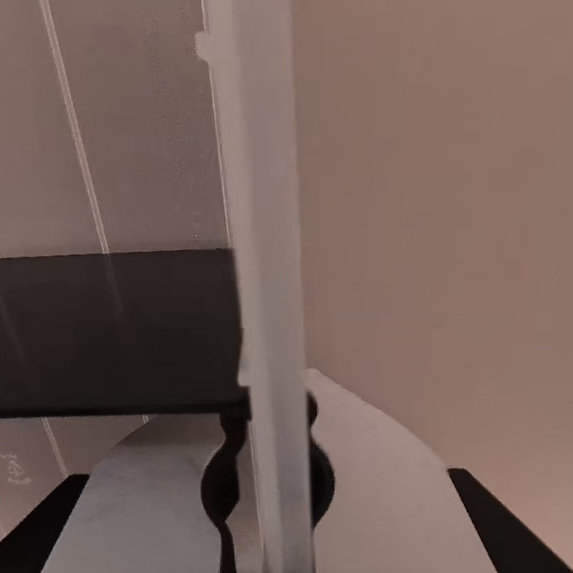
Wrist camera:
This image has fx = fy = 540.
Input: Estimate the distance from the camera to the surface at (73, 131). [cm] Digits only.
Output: 14.3
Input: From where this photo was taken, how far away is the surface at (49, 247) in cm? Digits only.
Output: 15.4
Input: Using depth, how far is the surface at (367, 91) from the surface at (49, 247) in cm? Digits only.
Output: 9.2
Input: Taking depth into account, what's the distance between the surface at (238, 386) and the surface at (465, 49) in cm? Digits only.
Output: 9.6
